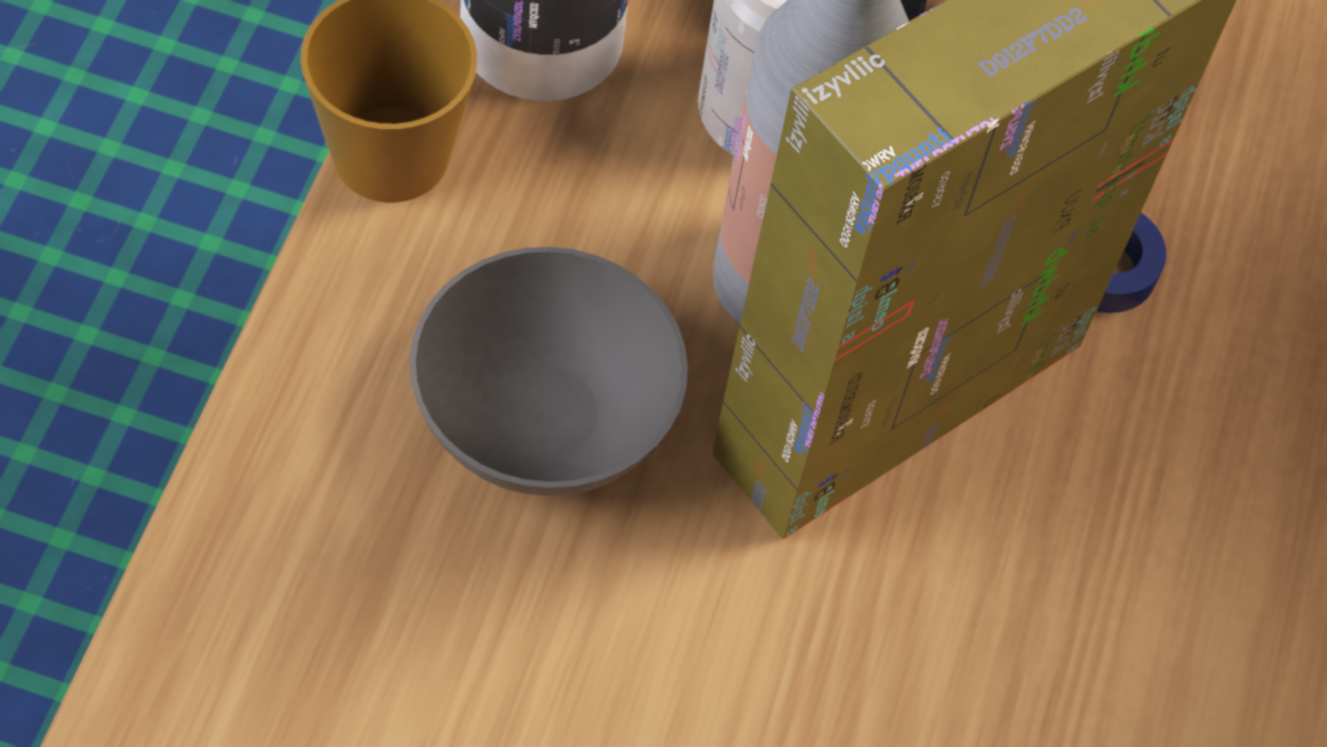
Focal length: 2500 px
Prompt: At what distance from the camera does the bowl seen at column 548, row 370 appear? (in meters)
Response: 1.2m

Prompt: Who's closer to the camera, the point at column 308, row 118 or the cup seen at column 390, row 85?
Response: the cup seen at column 390, row 85

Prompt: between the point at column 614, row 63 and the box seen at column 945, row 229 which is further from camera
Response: the point at column 614, row 63

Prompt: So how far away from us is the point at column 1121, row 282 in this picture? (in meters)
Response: 1.3m

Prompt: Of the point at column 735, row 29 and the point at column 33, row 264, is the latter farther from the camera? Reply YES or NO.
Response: YES

